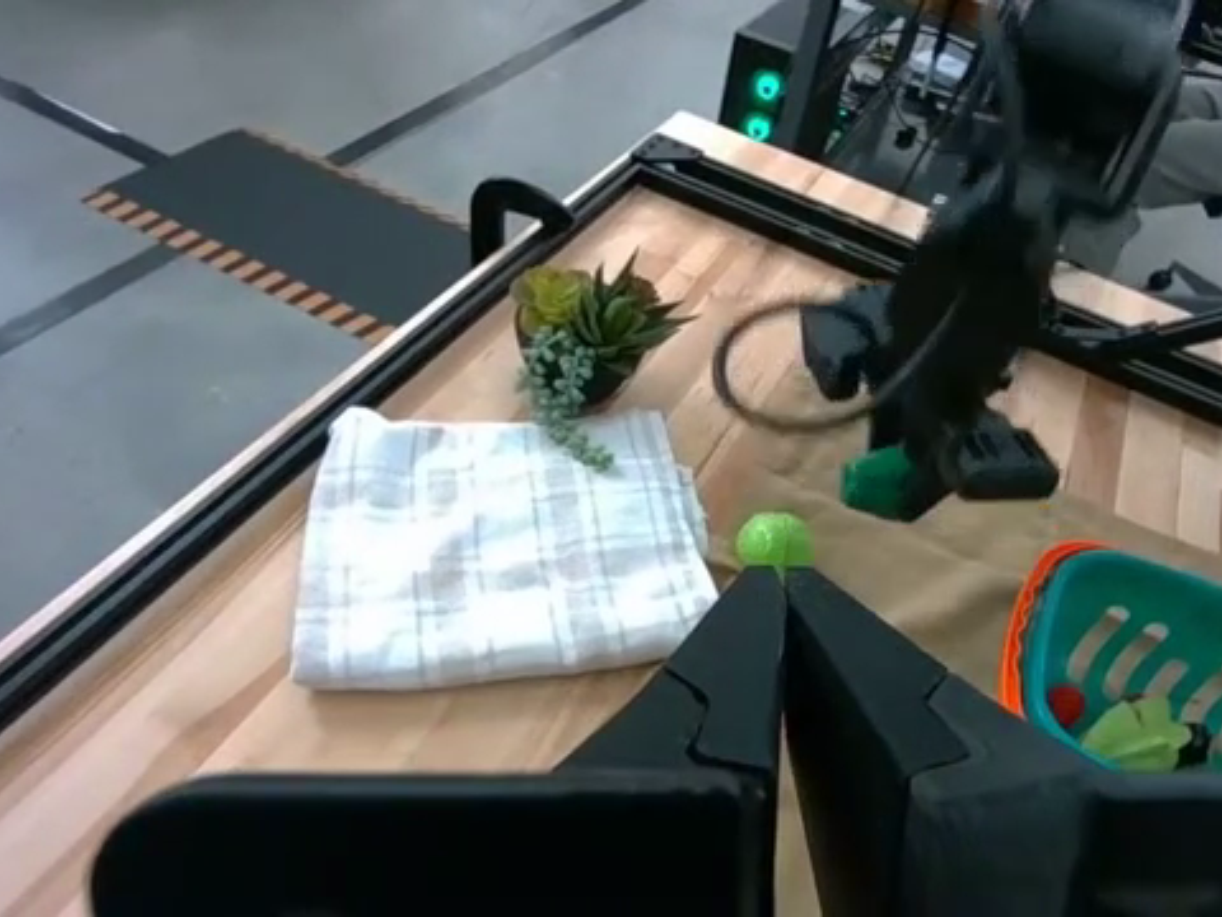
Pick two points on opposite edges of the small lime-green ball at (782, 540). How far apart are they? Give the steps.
Physical size ≈ 4.9 cm
Edges: (737, 540), (810, 540)
Size in the image = 810 - 737 = 73 px
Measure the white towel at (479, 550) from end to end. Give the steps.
Physical size ≈ 24.3 cm
Edges: (303, 548), (700, 554)
Size in the image = √((700 - 303)² + (554 - 548)²) = 397 px
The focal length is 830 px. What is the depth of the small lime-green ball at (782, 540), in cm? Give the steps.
Distance from the camera = focal length × physical size / size in the image = 830 × 4.9 / 73 = 55.7 cm
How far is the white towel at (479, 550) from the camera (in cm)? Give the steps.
Distance from the camera = focal length × physical size / size in the image = 830 × 24.3 / 397 = 50.8 cm
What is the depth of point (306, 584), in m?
0.48
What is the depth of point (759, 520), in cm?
55.9
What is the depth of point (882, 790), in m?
0.06
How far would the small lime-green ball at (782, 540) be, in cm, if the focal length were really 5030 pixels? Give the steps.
Distance from the camera = focal length × physical size / size in the image = 5030 × 4.9 / 73 = 337.6 cm
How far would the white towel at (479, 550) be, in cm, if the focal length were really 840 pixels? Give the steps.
Distance from the camera = focal length × physical size / size in the image = 840 × 24.3 / 397 = 51.4 cm
